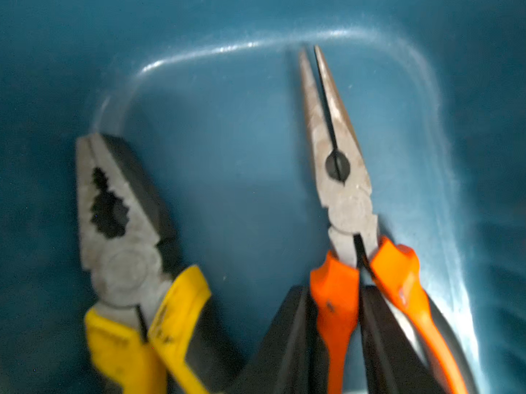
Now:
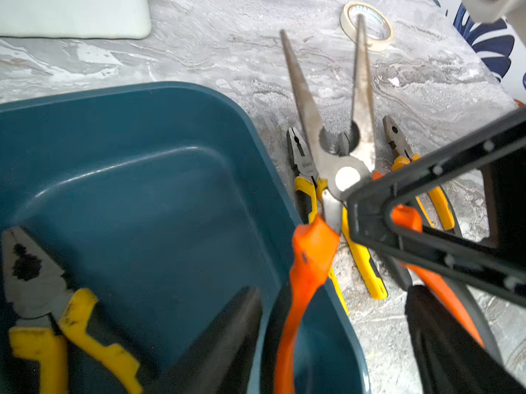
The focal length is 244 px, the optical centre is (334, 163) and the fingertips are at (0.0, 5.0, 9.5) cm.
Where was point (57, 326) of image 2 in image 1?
[147, 334]
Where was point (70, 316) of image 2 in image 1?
[163, 327]
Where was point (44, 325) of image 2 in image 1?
[131, 324]
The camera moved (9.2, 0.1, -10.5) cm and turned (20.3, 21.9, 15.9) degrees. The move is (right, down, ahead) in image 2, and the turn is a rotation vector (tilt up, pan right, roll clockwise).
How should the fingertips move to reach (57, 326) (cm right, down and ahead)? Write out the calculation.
Match in image 1: (147, 334)
Lens distortion: small
Without the rotation = (147, 334) rotated by (-20.3, -21.9, -15.9) degrees = (-190, 960)
Parallax in y = 960 − 326 = 634 px
Pixels from centre = 960 − 163 = 797 px
Depth = (focal length × move down − pixels from centre × move ahead) ÷ parallax = (244 × 0.1 − 797 × (-10.5)) ÷ 634 = (24.4 − (-8368.5)) ÷ 634 = 8392.9 ÷ 634 = 13.2 cm
Right of the camera ≈ -15.0 cm
Down from the camera ≈ 8.4 cm
Offset = (right, down, depth) − fingertips = (-15.0, 8.4, 13.2) − (0.0, 5.0, 9.5) = (-15.0, 3.4, 3.7) cm
Is that point where the fingertips would close? no
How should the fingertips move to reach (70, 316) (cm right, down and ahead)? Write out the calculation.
Match in image 1: (163, 327)
Lens distortion: small
Without the rotation = (163, 327) rotated by (-20.3, -21.9, -15.9) degrees = (-112, 865)
Parallax in y = 865 − 316 = 549 px
Pixels from centre = 865 − 163 = 702 px
Depth = (focal length × move down − pixels from centre × move ahead) ÷ parallax = (244 × 0.1 − 702 × (-10.5)) ÷ 549 = (24.4 − (-7371)) ÷ 549 = 7395.4 ÷ 549 = 13.5 cm
Right of the camera ≈ -14.7 cm
Down from the camera ≈ 8.0 cm
Offset = (right, down, depth) − fingertips = (-14.7, 8.0, 13.5) − (0.0, 5.0, 9.5) = (-14.7, 3.0, 4.0) cm
Is that point where the fingertips would close? no
